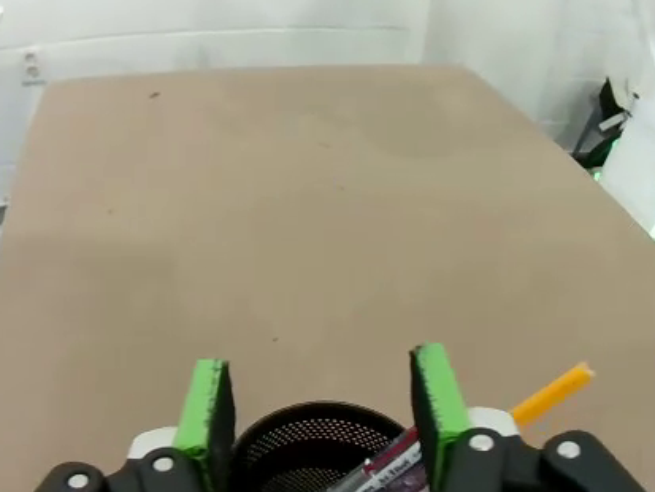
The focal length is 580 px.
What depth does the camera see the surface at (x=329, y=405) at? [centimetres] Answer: The estimated depth of the surface at (x=329, y=405) from the camera is 23.0 cm.
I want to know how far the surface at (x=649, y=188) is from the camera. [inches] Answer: Relative to the camera, the surface at (x=649, y=188) sits at a depth of 27.6 in.
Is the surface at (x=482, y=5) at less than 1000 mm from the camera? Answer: No
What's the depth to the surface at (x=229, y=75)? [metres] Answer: Seen from the camera, the surface at (x=229, y=75) lies at a depth of 0.703 m.
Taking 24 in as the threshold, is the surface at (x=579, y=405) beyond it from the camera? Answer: No
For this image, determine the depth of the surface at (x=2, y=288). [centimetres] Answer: Relative to the camera, the surface at (x=2, y=288) sits at a depth of 38.0 cm.
